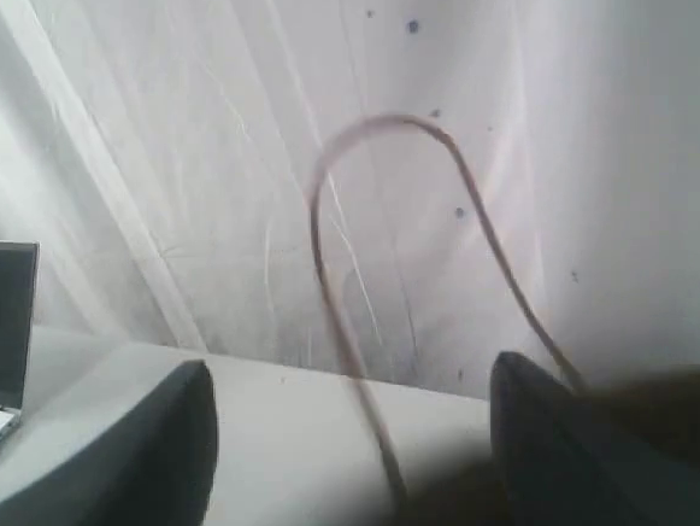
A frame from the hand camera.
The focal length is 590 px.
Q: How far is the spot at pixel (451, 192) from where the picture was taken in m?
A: 0.566 m.
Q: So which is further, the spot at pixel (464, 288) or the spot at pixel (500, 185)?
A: The spot at pixel (464, 288).
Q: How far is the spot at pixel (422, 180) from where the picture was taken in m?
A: 0.573 m.
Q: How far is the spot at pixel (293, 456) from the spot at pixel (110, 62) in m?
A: 0.466 m.
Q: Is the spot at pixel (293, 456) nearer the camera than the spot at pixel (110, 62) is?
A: Yes.
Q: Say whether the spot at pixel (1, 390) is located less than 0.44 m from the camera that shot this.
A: No.
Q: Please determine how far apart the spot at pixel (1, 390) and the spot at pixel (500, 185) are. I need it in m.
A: 0.599 m.
